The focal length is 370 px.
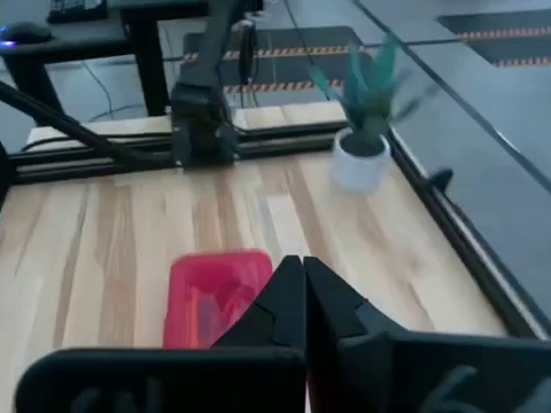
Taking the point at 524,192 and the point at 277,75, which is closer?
the point at 524,192

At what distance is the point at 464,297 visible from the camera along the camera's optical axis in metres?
0.548

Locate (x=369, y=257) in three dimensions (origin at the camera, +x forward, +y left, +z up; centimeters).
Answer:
(58.7, -14.4, -7.9)

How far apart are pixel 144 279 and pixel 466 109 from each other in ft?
8.848

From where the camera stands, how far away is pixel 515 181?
2.227m

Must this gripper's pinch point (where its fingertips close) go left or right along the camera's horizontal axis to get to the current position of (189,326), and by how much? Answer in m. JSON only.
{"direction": "left", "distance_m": 0.113}

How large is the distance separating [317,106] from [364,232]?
1.271 ft

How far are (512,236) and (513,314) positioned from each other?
5.460 feet

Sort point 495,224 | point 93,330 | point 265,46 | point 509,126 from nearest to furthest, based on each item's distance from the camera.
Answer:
point 93,330 → point 495,224 → point 509,126 → point 265,46

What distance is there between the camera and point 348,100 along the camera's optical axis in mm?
614

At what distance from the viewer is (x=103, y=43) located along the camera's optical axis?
1.048 metres

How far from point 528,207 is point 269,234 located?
202.0 centimetres

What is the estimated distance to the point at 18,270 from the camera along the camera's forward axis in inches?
20.93

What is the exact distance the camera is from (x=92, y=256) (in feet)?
1.828

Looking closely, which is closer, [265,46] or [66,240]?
[66,240]

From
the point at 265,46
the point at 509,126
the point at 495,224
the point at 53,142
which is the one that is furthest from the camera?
the point at 265,46

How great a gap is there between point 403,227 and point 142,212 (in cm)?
44.1

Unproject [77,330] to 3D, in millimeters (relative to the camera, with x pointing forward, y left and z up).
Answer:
(474, 261, -164)

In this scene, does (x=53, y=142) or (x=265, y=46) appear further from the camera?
(x=265, y=46)

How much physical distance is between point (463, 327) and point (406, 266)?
0.111 meters

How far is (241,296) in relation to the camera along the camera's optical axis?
0.502 metres

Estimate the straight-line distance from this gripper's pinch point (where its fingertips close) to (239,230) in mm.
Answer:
506

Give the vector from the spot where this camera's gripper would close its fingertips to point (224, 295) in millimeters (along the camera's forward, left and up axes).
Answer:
(396, 75, -102)

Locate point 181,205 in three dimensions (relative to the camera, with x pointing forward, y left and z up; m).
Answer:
(0.641, 0.163, 0.001)

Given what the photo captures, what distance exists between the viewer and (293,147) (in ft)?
2.479

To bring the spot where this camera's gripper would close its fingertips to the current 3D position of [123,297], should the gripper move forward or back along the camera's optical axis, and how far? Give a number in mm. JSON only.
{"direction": "forward", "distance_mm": 404}

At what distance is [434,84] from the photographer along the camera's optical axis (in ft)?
9.878
